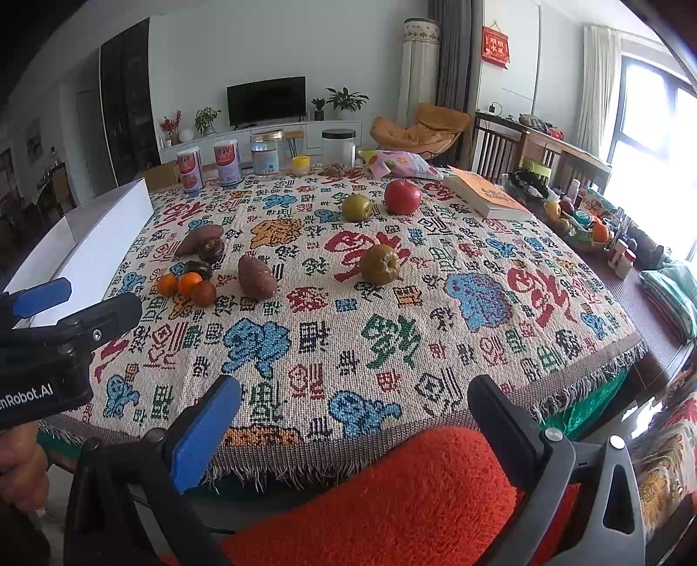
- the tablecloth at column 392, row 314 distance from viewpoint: 29.7 cm
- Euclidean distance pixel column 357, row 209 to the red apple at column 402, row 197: 8.9 cm
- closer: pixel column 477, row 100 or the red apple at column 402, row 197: the red apple at column 402, row 197
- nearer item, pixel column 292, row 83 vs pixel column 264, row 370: pixel column 264, row 370
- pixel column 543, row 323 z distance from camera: 28.6 cm
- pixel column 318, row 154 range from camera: 262.7 cm
